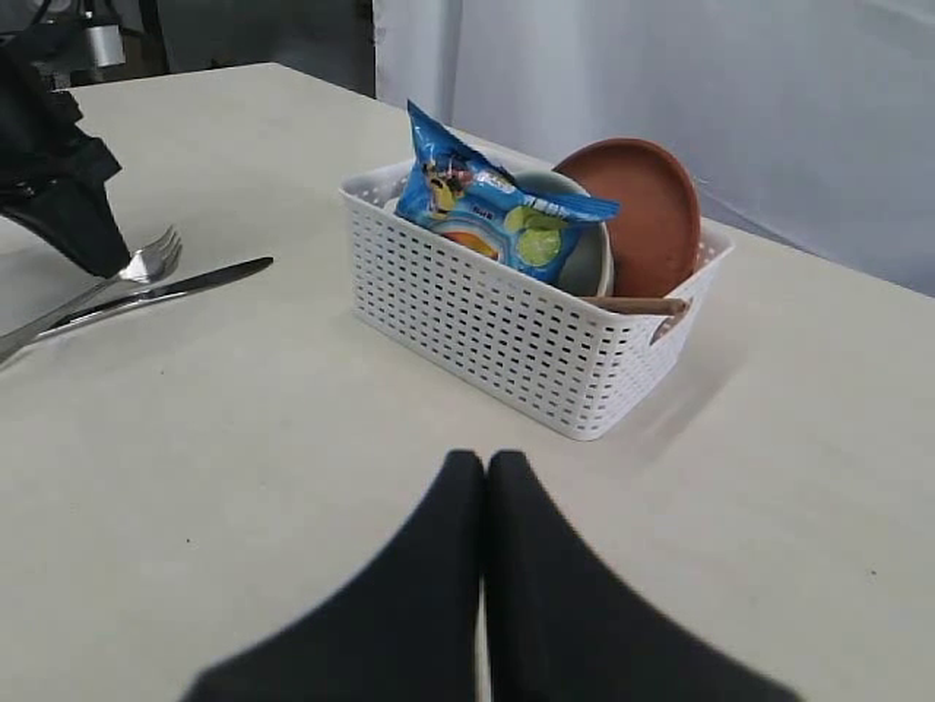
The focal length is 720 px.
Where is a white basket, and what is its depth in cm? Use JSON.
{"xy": [566, 361], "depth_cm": 38.2}
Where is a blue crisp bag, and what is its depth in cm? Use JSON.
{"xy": [459, 196], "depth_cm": 40.0}
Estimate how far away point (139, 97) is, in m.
0.841
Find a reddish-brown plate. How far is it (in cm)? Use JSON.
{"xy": [653, 230], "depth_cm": 43.6}
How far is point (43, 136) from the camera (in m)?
0.374
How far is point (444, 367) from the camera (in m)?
0.455
